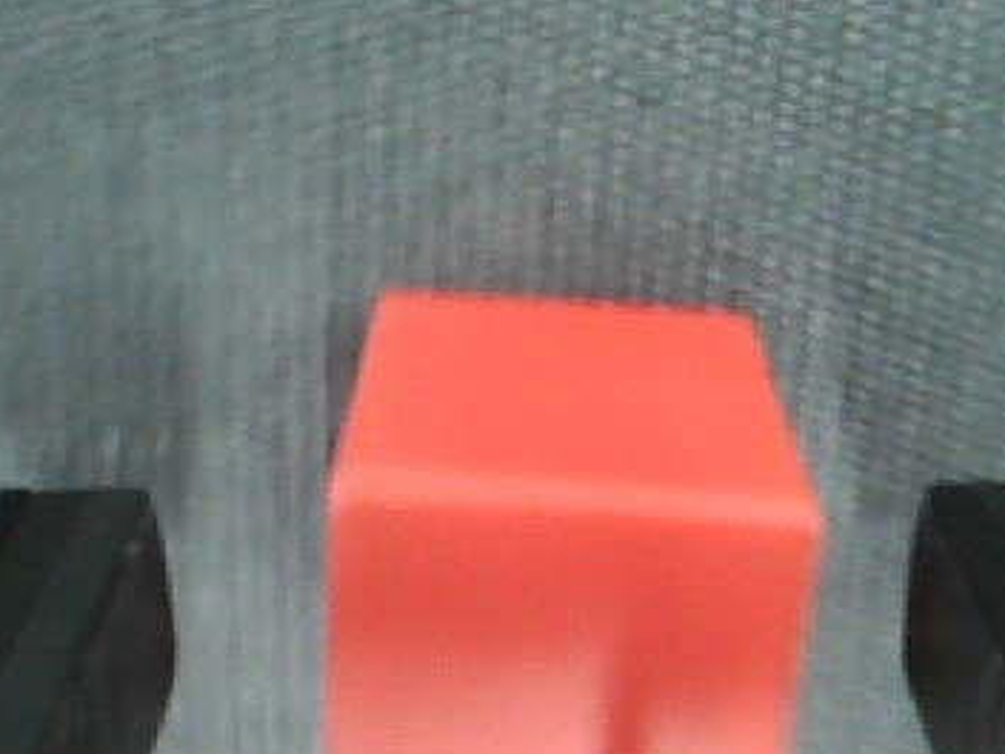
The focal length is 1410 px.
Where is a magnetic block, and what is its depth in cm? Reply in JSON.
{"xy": [583, 526], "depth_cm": 9.8}
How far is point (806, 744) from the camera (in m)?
0.142
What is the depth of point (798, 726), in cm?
14.1
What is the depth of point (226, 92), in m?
0.123
